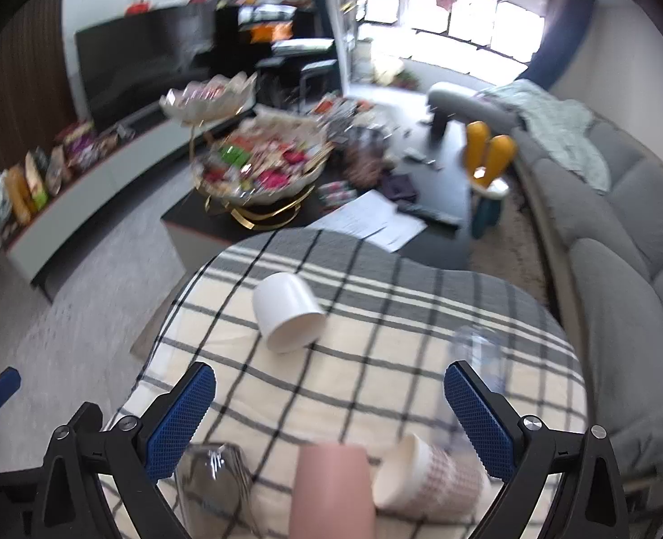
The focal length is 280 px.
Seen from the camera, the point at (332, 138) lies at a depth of 69.2 centimetres.
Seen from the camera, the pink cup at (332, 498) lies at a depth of 15.0 centimetres.
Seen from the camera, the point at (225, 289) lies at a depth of 33.9 centimetres.
